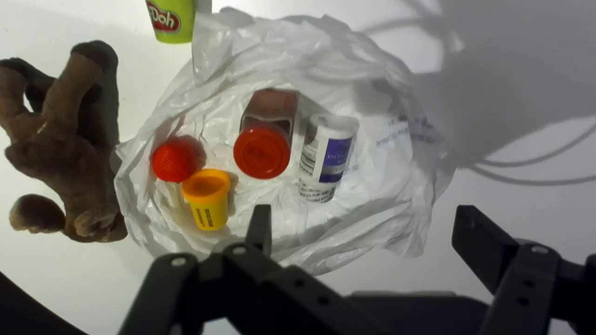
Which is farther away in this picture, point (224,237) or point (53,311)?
point (53,311)
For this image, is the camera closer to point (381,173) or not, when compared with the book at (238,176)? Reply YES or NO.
This image doesn't seem to have a book in it.
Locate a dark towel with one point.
I don't see the dark towel anywhere in the frame.
